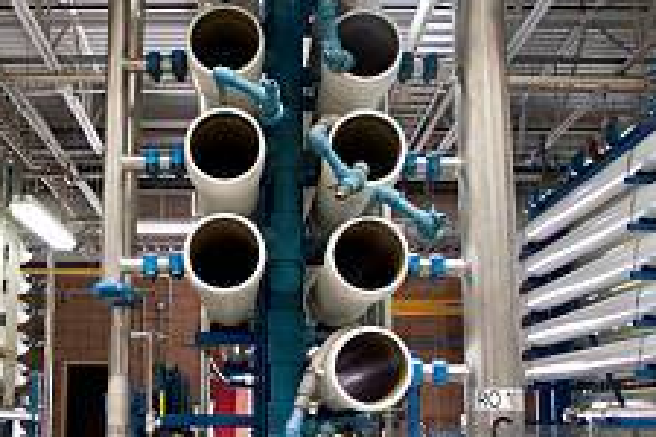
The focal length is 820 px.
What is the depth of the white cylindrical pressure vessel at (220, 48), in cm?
230.9
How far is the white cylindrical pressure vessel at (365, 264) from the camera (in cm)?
214.3
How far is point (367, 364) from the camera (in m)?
2.066
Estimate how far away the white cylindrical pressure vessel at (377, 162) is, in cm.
218.8
